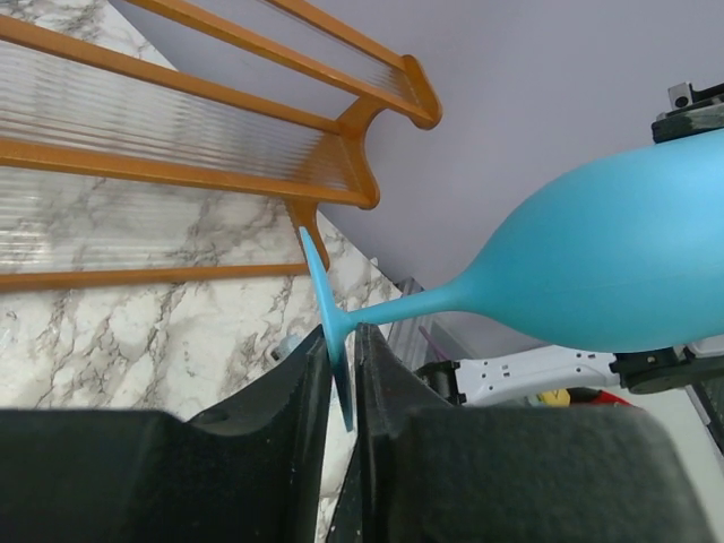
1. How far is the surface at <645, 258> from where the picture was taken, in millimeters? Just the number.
138
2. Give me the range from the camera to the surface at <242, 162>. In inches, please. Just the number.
23.0
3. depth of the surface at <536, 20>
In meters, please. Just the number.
0.562
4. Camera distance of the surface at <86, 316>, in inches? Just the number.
17.8
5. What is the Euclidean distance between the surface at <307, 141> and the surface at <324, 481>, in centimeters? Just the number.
46.4
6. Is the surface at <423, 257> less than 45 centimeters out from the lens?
no
